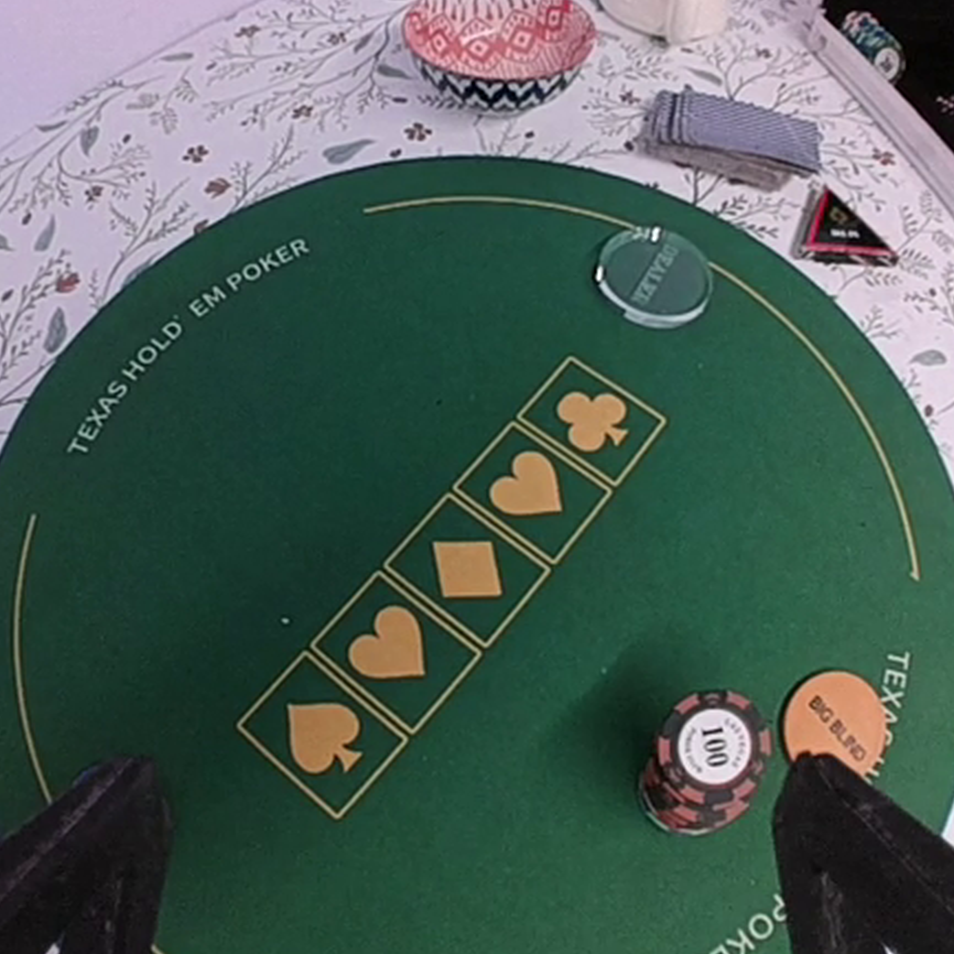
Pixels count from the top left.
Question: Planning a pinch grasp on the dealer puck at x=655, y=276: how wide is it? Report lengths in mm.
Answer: about 60 millimetres

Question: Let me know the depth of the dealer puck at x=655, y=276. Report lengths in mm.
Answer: about 370 millimetres

